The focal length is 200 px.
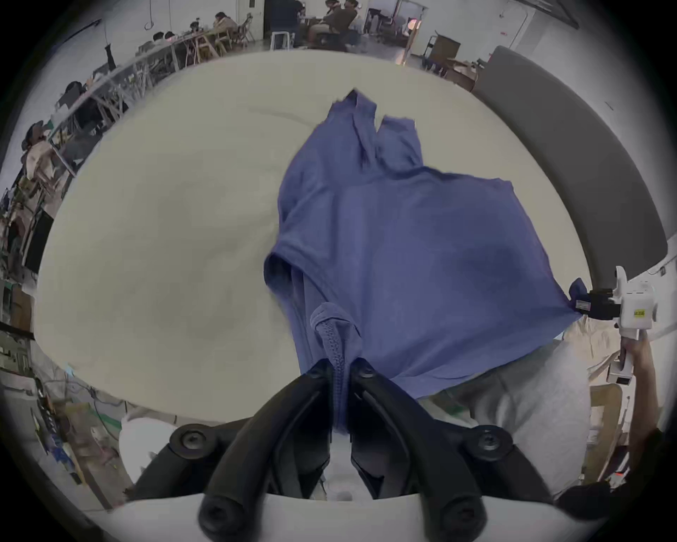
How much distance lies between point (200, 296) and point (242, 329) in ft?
0.207

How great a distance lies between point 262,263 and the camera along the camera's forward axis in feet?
0.734

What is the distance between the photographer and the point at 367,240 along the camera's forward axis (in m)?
0.214

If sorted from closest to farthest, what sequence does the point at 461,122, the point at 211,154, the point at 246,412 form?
the point at 246,412
the point at 211,154
the point at 461,122

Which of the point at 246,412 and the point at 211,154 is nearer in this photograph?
the point at 246,412

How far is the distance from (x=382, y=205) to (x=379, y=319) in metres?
0.134

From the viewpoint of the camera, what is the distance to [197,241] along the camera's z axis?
20.8 cm

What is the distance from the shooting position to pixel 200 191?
0.230 meters

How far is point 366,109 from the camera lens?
1.095 feet

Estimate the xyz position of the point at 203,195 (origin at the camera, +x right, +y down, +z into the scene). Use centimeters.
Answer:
(-18.9, -10.7, 22.9)

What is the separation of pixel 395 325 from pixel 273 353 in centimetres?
13.4

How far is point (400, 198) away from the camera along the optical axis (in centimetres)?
24.4

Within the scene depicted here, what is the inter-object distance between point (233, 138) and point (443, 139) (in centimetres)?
46.1

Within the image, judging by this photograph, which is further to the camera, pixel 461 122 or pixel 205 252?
pixel 461 122

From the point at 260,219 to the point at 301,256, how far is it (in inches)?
3.51

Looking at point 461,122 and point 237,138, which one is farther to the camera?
point 461,122

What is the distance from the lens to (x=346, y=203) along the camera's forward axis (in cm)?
22.6

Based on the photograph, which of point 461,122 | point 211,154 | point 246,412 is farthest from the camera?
point 461,122

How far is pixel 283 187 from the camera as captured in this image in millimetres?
251

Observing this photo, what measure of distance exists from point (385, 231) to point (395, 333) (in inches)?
4.47

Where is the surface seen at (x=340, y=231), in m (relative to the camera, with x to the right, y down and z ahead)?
(0.001, -0.043, 0.211)

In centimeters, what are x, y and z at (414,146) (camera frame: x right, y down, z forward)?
(14.7, -24.2, 32.2)

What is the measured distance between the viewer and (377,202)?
23.4cm
